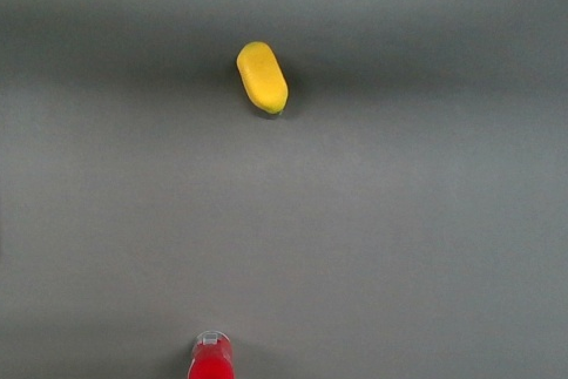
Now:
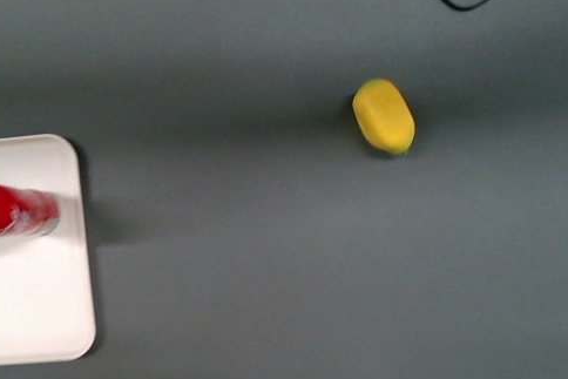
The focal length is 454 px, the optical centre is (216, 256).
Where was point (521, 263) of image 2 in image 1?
[378, 225]
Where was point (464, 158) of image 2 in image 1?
[336, 125]
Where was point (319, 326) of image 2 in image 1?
[193, 265]
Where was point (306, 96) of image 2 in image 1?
[198, 52]
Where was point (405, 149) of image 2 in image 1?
[279, 110]
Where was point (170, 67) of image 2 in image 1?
[74, 11]
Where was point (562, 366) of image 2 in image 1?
[405, 321]
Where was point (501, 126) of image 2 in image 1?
[372, 99]
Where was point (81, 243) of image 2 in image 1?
out of view
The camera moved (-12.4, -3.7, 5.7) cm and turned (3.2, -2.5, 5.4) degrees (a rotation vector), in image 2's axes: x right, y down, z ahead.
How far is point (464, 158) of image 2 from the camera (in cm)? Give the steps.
In image 1: (336, 125)
Lens distortion: small
With the camera's turn undone = (336, 125) rotated by (-3.2, 2.5, -5.4) degrees = (344, 139)
Parallax in x = 344 − 464 = -120 px
Pixels from centre = 344 − 216 = 128 px
Depth = (focal length × move right − pixels from centre × move ahead) ÷ parallax = (454 × (-12.4) − 128 × 5.7) ÷ (-120) = (-5629.6 − 729.6) ÷ (-120) = -6359.2 ÷ (-120) = 53.0 cm
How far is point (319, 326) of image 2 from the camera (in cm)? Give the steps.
In image 1: (193, 265)
Lens distortion: small
With the camera's turn undone = (193, 265) rotated by (-3.2, 2.5, -5.4) degrees = (215, 292)
Parallax in x = 215 − 319 = -104 px
Pixels from centre = 215 − 216 = -1 px
Depth = (focal length × move right − pixels from centre × move ahead) ÷ parallax = (454 × (-12.4) − (-1) × 5.7) ÷ (-104) = (-5629.6 − (-5.7)) ÷ (-104) = -5623.9 ÷ (-104) = 54.1 cm
